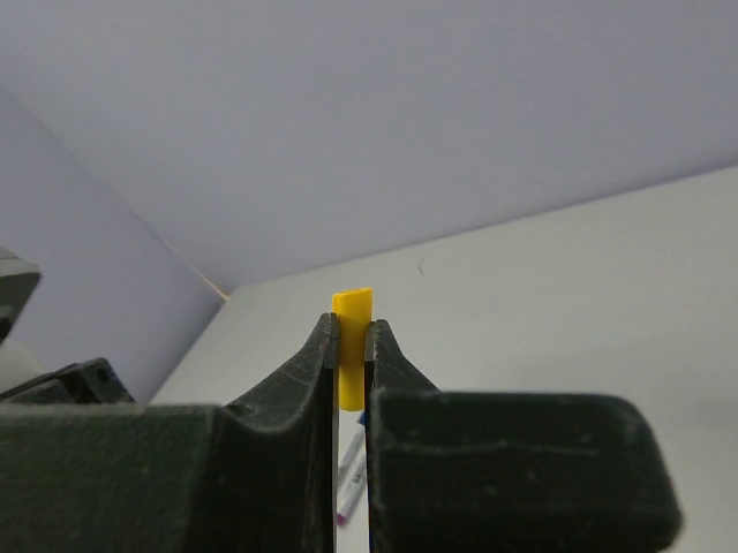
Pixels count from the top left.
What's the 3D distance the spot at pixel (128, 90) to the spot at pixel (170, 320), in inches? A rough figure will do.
About 17in, straight-line.
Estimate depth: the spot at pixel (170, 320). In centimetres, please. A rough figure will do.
That's 89cm.
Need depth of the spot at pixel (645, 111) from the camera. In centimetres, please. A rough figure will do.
That's 45cm.
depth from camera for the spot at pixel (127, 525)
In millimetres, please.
29mm, roughly.
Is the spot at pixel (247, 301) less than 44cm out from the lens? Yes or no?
no
